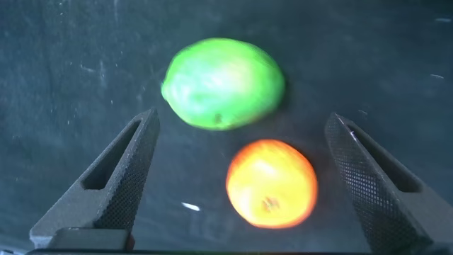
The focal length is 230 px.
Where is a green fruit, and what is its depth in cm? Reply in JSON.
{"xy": [224, 84], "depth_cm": 13.5}
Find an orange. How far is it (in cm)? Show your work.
Position in the image: (271, 178)
Edges: (226, 184), (317, 184)
Size in the image = 317 − 226 = 91 px
Real size ≈ 7.4 cm
Distance = focal length × real size / size in the image = 230 × 7.4 / 91 = 18.7 cm
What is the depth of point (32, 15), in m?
0.195
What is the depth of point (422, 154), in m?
0.192
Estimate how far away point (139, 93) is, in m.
0.210
